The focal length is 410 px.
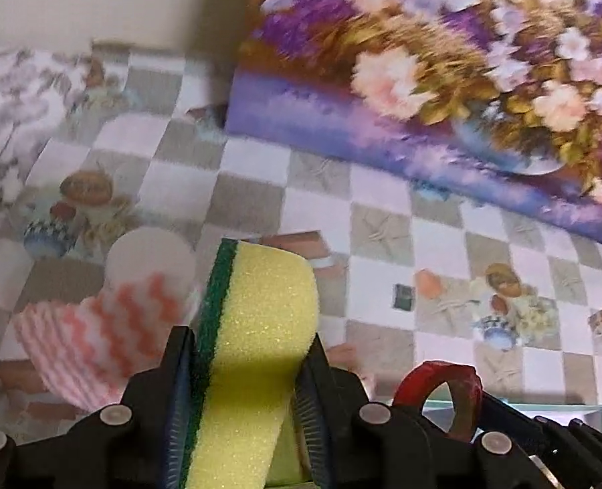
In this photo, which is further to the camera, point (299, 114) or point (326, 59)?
point (299, 114)

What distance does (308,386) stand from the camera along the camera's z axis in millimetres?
95

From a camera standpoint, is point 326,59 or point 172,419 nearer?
point 172,419

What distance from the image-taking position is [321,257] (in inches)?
14.18

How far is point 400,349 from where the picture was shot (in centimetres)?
33.3

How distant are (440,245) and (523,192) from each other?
0.487ft

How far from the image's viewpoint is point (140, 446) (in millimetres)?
67

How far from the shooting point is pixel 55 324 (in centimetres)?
19.3

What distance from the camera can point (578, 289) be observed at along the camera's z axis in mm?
427

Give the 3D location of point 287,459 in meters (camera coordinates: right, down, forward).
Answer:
(-0.004, 0.142, 0.244)

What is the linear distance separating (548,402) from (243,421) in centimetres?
37.5

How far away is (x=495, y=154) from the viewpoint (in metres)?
0.413

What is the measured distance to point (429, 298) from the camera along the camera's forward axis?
1.201 ft

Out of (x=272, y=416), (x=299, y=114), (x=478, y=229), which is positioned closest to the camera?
(x=272, y=416)

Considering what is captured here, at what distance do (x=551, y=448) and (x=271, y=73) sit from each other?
0.368 m

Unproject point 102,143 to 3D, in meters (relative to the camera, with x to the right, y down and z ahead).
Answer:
(-0.196, -0.101, 0.366)

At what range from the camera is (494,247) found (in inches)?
16.61

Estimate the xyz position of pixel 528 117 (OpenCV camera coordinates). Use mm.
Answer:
(252, -133, 382)

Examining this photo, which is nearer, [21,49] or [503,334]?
[503,334]

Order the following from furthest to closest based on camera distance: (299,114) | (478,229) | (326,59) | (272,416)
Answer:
(478,229)
(299,114)
(326,59)
(272,416)

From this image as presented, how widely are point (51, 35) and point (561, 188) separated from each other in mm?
681

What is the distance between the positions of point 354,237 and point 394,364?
0.399 feet

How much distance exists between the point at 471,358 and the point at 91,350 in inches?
12.30
